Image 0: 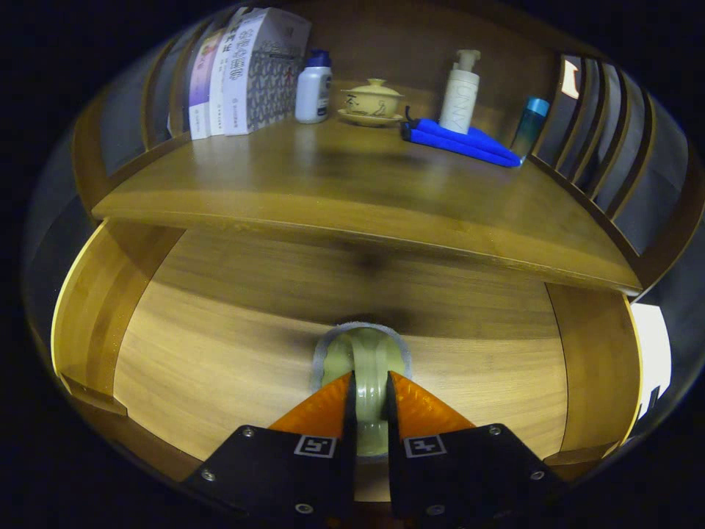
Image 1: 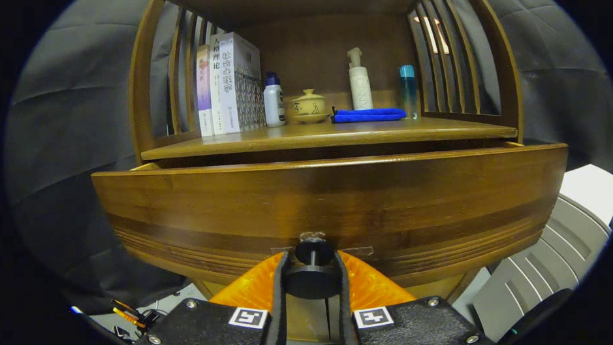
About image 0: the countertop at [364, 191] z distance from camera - 13.8 cm
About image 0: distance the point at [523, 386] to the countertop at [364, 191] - 23.0 cm
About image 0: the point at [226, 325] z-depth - 18.1 cm
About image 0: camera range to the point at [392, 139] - 22.9 cm
